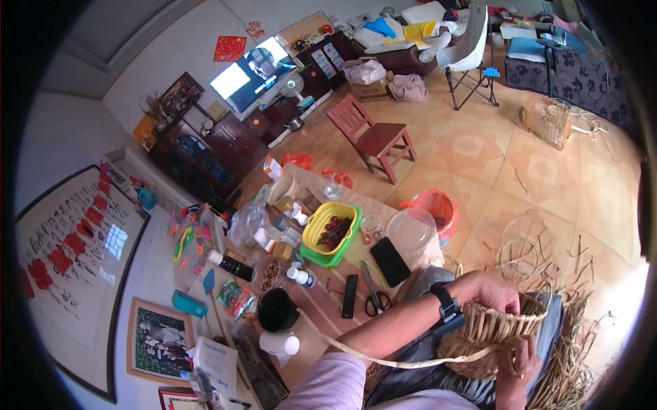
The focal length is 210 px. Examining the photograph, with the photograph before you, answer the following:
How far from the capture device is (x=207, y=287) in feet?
3.027

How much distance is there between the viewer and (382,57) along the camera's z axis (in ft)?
5.907

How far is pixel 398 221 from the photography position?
0.683 metres

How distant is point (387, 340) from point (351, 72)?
8.051 ft

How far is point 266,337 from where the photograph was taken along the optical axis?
2.003 ft

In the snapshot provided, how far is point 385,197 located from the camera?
133.8 centimetres

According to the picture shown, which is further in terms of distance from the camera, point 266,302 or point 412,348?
point 266,302

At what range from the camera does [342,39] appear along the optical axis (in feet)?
9.388

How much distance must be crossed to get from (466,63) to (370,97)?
127.0cm

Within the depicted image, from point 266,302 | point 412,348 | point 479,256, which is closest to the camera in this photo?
point 412,348

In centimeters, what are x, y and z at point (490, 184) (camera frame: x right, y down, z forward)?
(90.2, -14.8, 95.8)

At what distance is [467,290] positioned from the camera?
288 mm

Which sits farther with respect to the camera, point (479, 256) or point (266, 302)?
point (479, 256)

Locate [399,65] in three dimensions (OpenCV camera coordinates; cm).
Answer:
(71.1, -156.0, 179.4)

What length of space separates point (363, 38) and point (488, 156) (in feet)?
6.602

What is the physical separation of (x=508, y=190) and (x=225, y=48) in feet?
13.041

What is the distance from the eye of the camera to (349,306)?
58.9 centimetres

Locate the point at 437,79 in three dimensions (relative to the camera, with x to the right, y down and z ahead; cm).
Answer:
(114.7, -143.6, 177.2)

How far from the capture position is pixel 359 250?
71.3cm

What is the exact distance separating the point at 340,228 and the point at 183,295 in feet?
2.758

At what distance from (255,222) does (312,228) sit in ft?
1.313

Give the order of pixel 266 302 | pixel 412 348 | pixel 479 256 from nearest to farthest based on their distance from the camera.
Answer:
pixel 412 348 < pixel 266 302 < pixel 479 256
